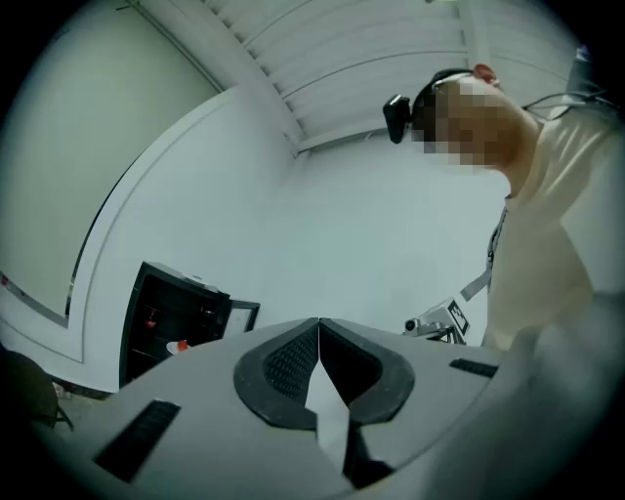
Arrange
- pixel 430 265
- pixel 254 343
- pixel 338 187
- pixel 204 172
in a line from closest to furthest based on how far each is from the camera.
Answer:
1. pixel 254 343
2. pixel 430 265
3. pixel 204 172
4. pixel 338 187

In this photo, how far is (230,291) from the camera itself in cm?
103.0

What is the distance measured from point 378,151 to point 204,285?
1.654 metres

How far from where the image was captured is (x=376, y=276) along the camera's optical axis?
28.40 inches

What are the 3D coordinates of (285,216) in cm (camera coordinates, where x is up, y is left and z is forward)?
(27.8, 27.4, 125.3)

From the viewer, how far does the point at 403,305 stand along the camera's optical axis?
59.8 centimetres

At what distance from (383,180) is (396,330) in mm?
997

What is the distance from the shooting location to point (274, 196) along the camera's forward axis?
1430 mm

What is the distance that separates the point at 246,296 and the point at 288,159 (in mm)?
1522

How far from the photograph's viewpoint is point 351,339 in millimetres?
76

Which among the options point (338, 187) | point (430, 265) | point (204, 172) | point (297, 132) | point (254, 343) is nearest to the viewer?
point (254, 343)

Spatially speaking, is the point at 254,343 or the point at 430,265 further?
the point at 430,265

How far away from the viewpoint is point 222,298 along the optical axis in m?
0.558

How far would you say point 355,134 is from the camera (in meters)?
1.357

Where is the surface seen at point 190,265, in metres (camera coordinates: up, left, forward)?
(-0.111, 0.824, 0.788)

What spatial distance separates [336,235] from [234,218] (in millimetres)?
803

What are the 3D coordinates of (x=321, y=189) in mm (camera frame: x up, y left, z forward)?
(505, -40, 1225)

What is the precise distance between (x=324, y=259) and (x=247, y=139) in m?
1.273

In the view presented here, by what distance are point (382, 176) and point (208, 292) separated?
4.340 ft

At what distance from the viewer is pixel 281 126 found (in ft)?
4.571

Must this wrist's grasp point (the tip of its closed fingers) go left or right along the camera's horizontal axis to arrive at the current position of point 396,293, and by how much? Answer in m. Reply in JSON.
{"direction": "right", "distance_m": 0.373}

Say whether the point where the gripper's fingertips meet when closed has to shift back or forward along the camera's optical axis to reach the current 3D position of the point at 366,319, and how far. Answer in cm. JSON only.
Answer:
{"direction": "forward", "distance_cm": 53.0}

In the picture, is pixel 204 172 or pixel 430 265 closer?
pixel 430 265

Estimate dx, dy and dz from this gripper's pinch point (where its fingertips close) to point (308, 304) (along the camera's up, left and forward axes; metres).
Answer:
(-0.266, 0.059, 0.696)

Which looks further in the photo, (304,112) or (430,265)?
(304,112)

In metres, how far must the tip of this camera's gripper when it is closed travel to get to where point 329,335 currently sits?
0.019

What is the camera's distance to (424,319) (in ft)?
0.682
